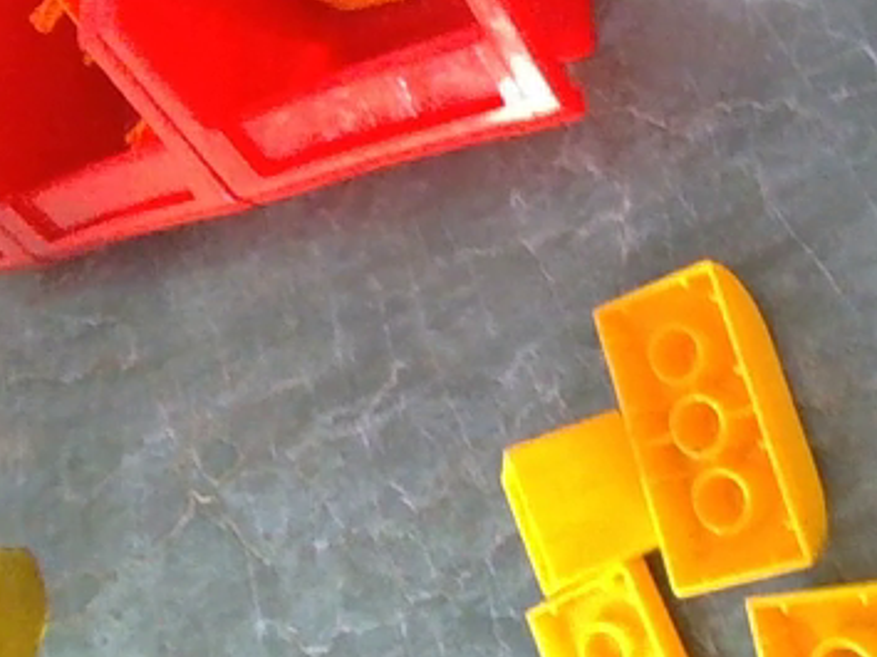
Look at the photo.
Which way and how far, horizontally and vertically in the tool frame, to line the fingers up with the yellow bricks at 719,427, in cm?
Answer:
4.0 right; 5.6 down
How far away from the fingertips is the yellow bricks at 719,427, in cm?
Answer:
12.2
